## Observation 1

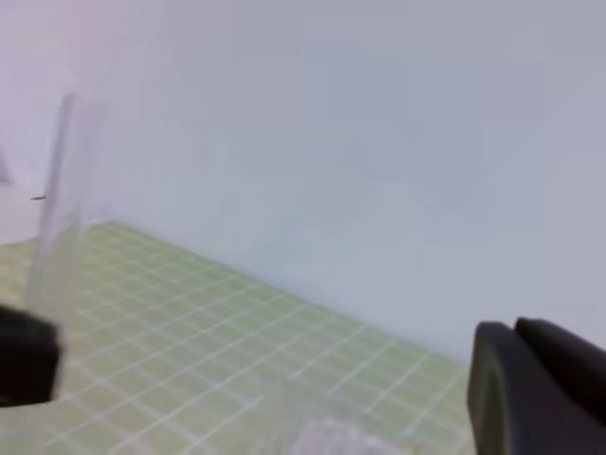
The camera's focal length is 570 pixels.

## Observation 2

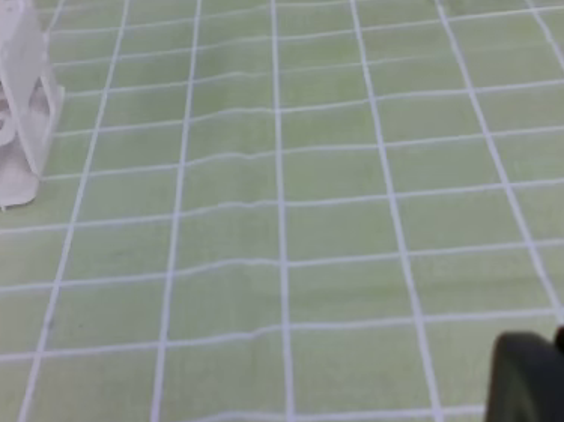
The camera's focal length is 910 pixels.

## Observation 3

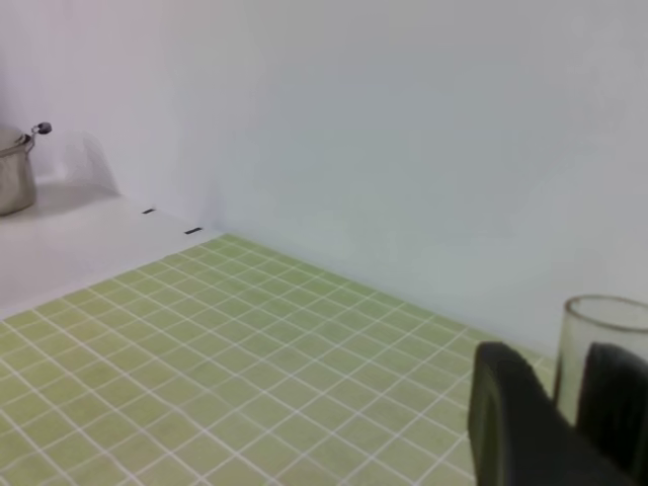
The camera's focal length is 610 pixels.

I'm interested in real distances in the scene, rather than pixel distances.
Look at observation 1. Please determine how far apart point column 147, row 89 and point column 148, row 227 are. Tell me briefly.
Around 245 mm, point to point.

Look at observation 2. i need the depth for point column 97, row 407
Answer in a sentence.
Point column 97, row 407 sits about 318 mm away.

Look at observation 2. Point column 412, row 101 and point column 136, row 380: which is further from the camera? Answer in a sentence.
Point column 412, row 101, it's more distant.

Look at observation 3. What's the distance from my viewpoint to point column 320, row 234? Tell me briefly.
908 mm, roughly.

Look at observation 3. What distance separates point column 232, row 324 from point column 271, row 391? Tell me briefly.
roughly 150 mm

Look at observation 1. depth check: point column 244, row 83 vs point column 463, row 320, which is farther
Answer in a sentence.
That would be point column 244, row 83.

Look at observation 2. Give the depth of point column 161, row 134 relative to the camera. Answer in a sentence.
The depth is 458 mm.

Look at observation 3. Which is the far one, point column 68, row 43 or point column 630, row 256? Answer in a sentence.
Point column 68, row 43 sits farther back.

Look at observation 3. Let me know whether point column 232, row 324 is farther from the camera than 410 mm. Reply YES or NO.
YES

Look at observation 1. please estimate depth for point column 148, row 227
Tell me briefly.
Roughly 1063 mm.

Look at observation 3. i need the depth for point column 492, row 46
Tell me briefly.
Looks like 644 mm.

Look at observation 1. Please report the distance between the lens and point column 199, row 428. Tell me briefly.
Somewhere near 565 mm.

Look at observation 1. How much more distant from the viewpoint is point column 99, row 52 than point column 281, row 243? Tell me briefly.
by 136 mm

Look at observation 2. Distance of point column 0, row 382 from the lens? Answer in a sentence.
It's 332 mm away.

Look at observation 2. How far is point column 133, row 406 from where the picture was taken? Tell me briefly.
Looks like 317 mm.

